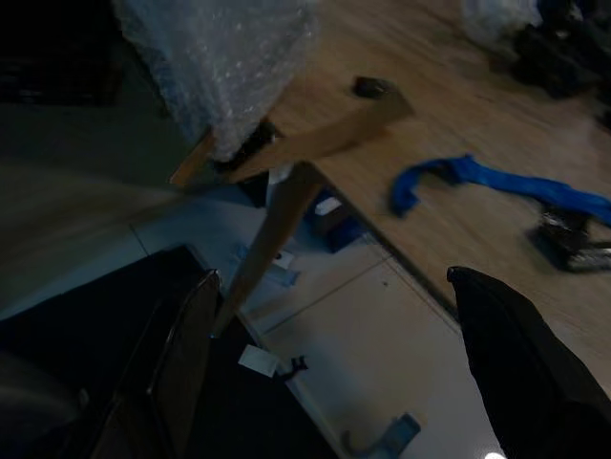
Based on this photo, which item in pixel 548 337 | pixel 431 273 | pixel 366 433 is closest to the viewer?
pixel 548 337

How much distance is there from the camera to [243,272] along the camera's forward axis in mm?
717

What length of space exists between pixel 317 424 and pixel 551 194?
70.6 centimetres

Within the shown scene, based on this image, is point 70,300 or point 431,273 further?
point 70,300

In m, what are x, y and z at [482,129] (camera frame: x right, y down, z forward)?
(0.165, -0.088, 0.358)

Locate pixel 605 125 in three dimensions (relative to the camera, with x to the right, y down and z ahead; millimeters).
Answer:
(302, -99, 386)

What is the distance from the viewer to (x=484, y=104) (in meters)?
0.39

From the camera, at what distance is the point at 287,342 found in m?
0.92

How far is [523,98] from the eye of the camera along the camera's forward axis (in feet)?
1.32

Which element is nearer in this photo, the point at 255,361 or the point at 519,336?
the point at 519,336

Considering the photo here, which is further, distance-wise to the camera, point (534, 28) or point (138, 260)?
point (138, 260)

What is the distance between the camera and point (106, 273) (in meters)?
0.98

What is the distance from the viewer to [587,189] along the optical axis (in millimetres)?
322

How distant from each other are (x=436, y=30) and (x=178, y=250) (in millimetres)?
818

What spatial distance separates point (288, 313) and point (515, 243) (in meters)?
0.75

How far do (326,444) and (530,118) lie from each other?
2.351 feet

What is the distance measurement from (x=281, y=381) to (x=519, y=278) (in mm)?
696

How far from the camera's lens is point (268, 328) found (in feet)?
3.08

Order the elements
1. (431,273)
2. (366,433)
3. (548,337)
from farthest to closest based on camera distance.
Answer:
(366,433) > (431,273) > (548,337)

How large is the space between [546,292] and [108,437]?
0.909 feet

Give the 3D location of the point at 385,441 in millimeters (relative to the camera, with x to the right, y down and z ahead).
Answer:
(170, 462, 817)

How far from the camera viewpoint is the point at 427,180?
0.31 meters

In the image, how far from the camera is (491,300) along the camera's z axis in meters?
0.09
